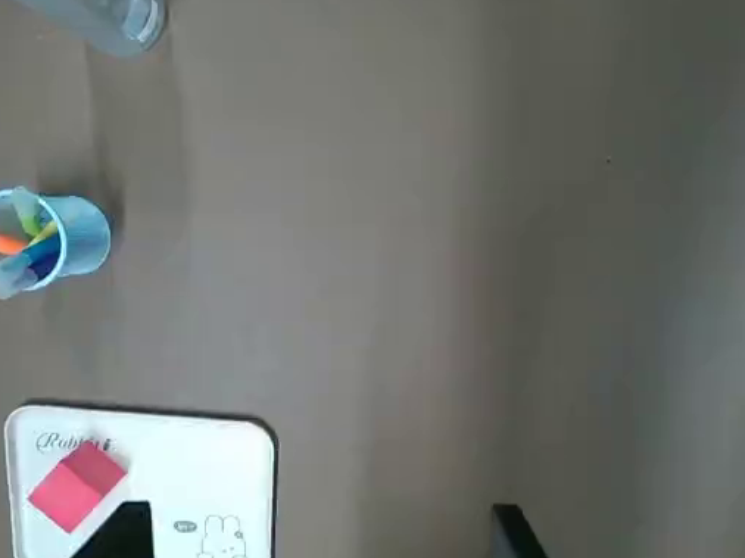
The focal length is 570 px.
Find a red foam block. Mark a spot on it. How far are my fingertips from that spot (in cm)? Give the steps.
Where the fingertips would meet: at (324, 513), depth ≈ 15.6 cm
Red foam block: at (78, 482), depth ≈ 58.9 cm
Ahead = object depth - fingertip depth = 58.9 - 15.6 = 43.3 cm
Right of the fingertips ≈ -27.7 cm
Down from the fingertips ≈ 11.0 cm
Straight-line distance = √(ahead² + right² + down²) = √(43.3² + (-27.7)² + 11.0²) = 52.6 cm
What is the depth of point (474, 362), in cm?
61.4
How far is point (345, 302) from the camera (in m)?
0.605
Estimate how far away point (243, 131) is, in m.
0.574
